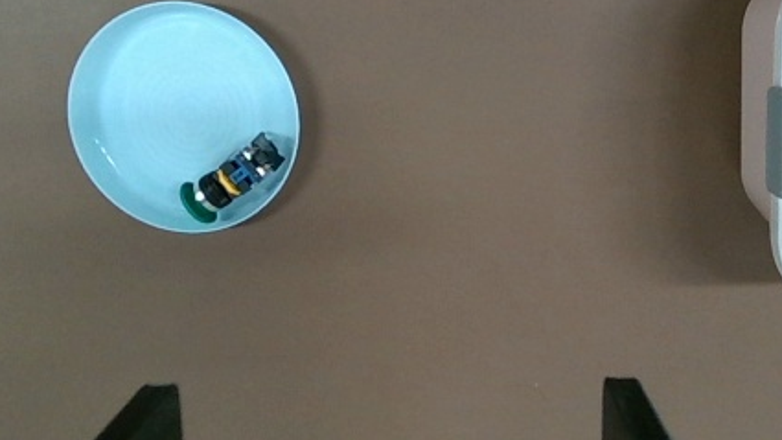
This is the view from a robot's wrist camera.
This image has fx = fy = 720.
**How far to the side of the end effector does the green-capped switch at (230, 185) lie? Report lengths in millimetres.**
151 millimetres to the left

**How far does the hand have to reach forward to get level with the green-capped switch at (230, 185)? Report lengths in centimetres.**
Approximately 37.8 centimetres

